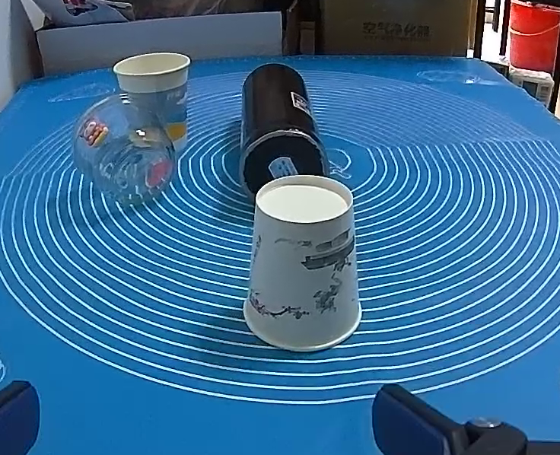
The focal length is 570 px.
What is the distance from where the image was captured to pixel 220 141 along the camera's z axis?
54.7 centimetres

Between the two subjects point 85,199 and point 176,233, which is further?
point 85,199

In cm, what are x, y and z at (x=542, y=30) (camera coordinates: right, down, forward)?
(118.7, -87.5, 222.8)

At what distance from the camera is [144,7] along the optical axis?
2.528 feet

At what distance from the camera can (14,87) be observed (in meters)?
0.726

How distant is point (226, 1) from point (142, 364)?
0.625 metres

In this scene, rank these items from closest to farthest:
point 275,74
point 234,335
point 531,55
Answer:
point 234,335 → point 275,74 → point 531,55

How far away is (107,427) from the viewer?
0.261 meters

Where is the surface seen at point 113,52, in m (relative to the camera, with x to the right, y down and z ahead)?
(-0.235, -0.256, 0.768)

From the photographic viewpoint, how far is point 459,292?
13.87 inches

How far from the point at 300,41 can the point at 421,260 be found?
0.565 m

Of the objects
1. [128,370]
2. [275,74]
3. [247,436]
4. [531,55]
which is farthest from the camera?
[531,55]

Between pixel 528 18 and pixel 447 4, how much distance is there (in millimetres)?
1745

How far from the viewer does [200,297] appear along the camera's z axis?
34.8 cm

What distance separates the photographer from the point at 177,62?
0.510 m

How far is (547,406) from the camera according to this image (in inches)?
10.68

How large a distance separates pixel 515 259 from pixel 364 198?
131 mm

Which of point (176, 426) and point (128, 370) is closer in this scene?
point (176, 426)

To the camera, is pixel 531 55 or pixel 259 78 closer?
pixel 259 78

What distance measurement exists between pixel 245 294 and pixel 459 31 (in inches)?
26.84

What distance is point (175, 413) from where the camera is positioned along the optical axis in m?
0.271

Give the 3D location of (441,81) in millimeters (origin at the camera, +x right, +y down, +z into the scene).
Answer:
(216, -193, 713)

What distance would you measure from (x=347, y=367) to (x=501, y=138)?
36.9cm
